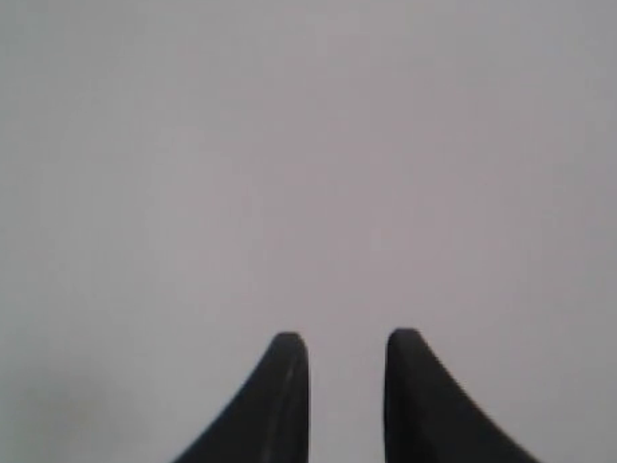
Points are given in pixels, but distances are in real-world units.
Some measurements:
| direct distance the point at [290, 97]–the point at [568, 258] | 0.319 m |
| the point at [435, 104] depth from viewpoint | 0.649 m |
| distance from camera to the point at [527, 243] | 0.650 m |
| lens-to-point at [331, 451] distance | 0.683 m |
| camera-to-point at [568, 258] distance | 0.647 m |
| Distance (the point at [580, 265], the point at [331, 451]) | 0.309 m |
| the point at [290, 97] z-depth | 0.664 m |
